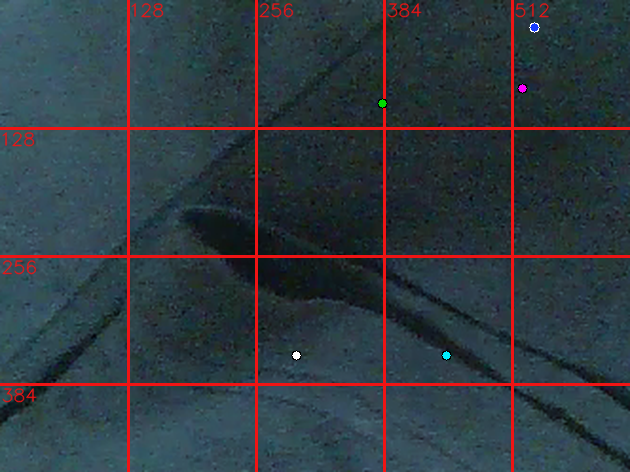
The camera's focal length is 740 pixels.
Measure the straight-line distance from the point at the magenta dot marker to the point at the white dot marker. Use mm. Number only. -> 76
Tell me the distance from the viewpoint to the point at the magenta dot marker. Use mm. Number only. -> 154
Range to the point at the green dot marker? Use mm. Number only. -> 160
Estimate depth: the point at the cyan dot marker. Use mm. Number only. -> 164
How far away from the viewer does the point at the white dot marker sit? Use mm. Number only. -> 168
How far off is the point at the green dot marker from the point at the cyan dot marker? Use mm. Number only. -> 57
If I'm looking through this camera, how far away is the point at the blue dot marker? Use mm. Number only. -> 153
